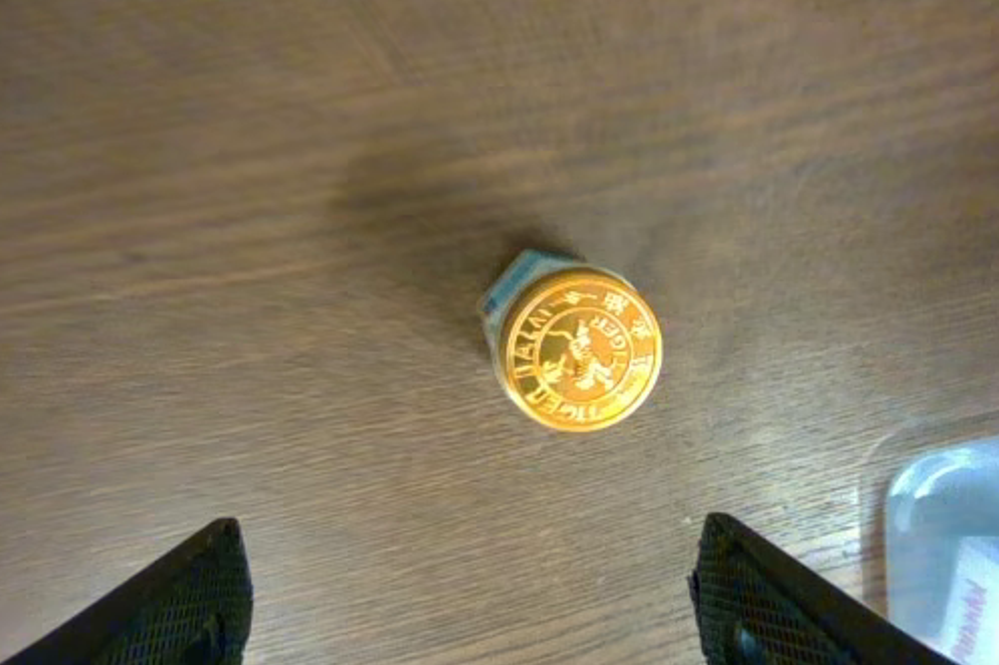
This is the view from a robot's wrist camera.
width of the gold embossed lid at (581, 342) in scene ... 4 cm
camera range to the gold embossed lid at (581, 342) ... 16 cm
